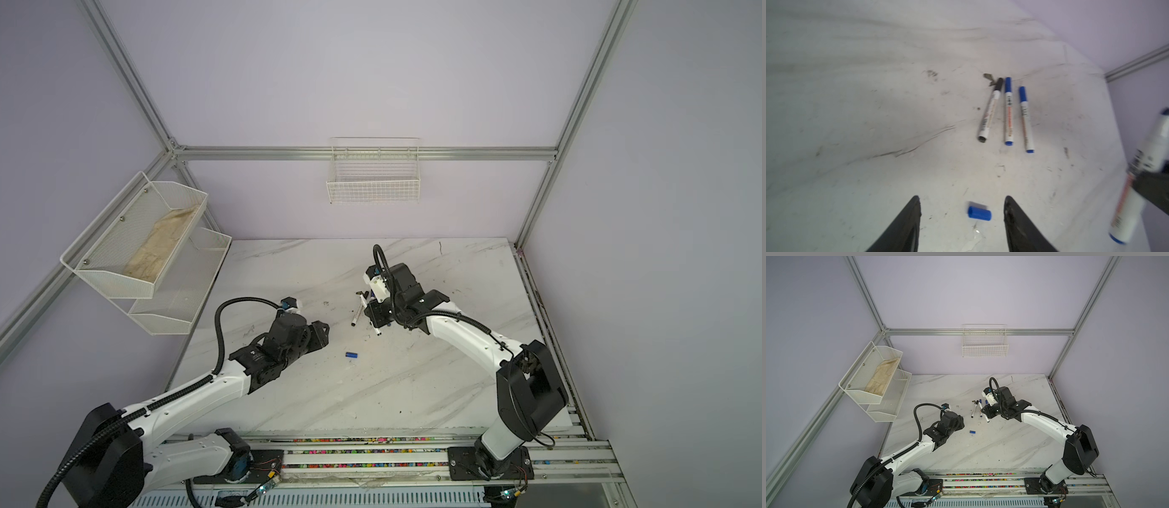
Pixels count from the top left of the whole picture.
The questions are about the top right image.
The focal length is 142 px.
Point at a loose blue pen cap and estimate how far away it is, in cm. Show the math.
Location: (979, 213)
Endpoints: (967, 211), (991, 216)
Size in pixels = sqrt((991 - 967)**2 + (216 - 211)**2) = 25 px
Physical size ~ 3.7 cm
Distance = focal length * physical size / size in pixels = 142 * 3.7 / 25 = 21.0 cm
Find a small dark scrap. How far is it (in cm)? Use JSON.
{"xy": [989, 77], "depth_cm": 29.5}
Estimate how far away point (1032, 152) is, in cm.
28.1
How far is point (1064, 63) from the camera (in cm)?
45.9
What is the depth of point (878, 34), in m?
0.21
